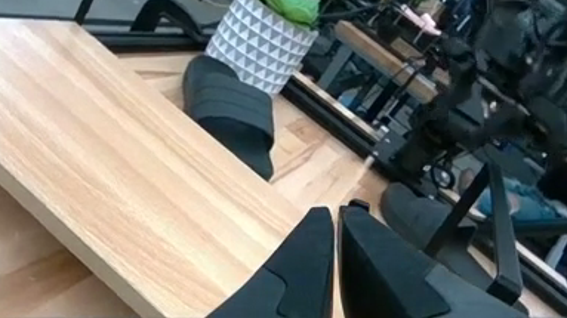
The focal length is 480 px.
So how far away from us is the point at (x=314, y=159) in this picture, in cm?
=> approximately 66.2 centimetres
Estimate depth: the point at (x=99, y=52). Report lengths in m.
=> approximately 0.445 metres
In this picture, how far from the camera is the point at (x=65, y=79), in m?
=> approximately 0.376 metres
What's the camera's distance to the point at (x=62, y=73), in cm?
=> approximately 38.1 centimetres
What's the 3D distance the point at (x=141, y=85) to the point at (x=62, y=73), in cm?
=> approximately 7.5 centimetres
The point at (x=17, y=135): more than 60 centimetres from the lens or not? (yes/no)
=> no
